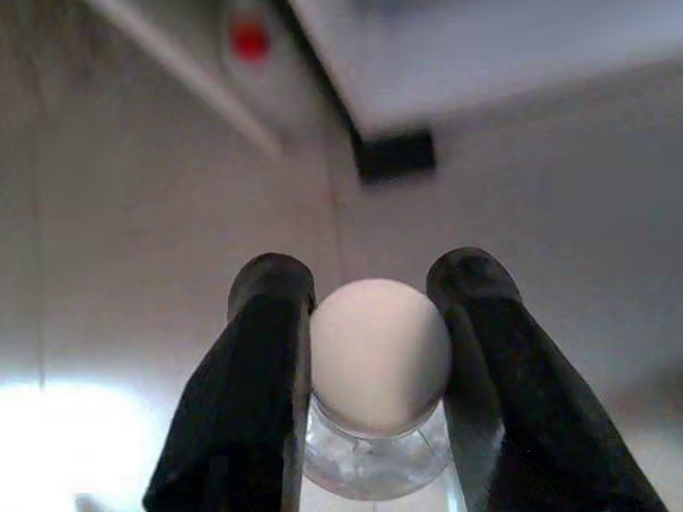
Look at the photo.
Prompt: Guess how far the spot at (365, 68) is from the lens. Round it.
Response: Estimated at 52 centimeters.

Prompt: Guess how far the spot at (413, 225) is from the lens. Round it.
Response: Estimated at 64 centimeters.

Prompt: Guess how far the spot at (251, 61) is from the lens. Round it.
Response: Estimated at 46 centimeters.

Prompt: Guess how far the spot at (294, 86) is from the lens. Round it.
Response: Estimated at 49 centimeters.

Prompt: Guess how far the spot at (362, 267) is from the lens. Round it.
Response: Estimated at 65 centimeters.

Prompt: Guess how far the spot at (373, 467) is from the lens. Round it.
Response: Estimated at 10 centimeters.

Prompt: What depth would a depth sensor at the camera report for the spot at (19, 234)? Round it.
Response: 84 centimeters from the camera.

